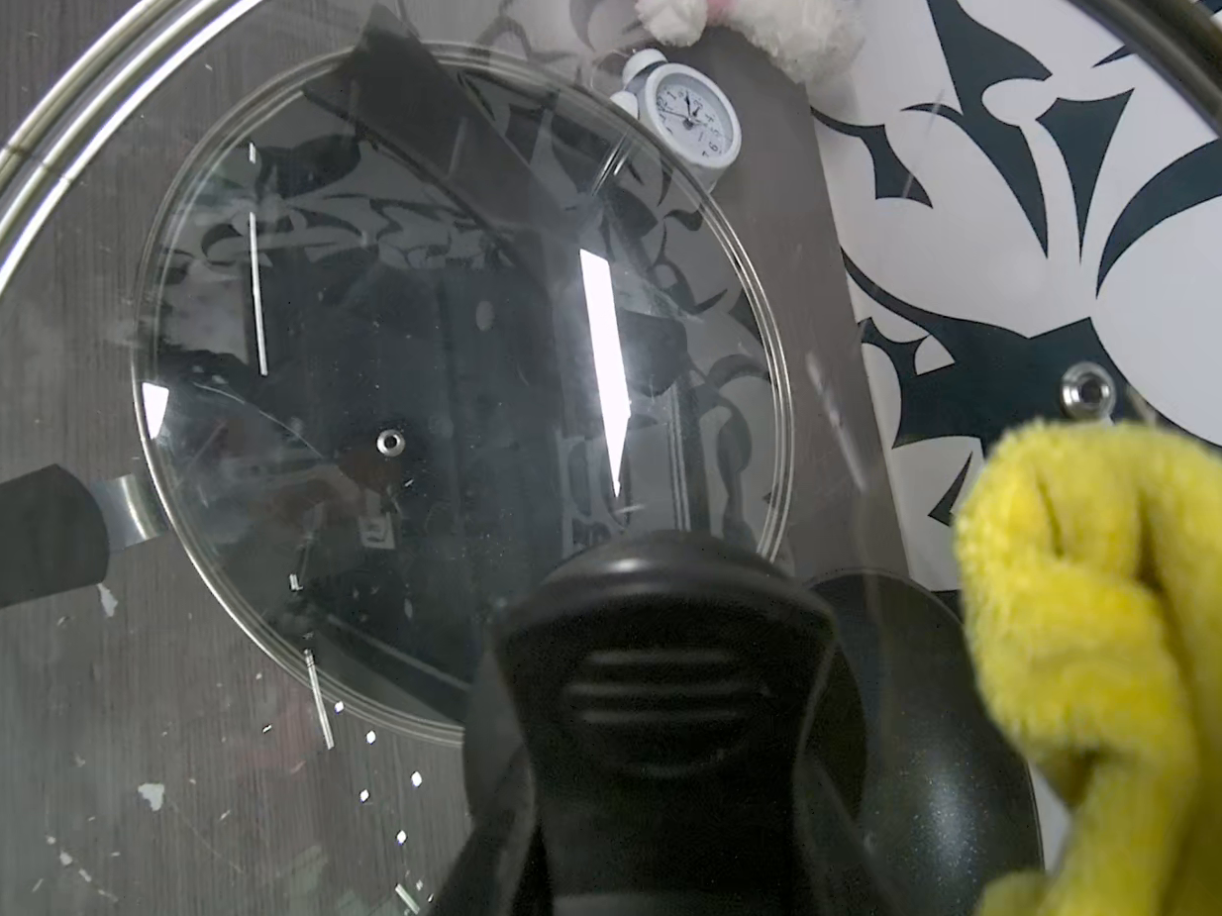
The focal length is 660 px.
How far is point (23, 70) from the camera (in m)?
0.299
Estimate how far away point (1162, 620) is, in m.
0.071
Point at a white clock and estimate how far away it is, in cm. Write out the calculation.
Location: (669, 94)
Edge pixels: (628, 60), (736, 157)
Size in the image = sqrt((736 - 628)^2 + (157 - 60)^2) = 145 px
Actual size ≈ 10.2 cm
Depth = focal length * actual size / size in the image = 660 * 10.2 / 145 = 46.4 cm
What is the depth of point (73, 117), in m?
0.123
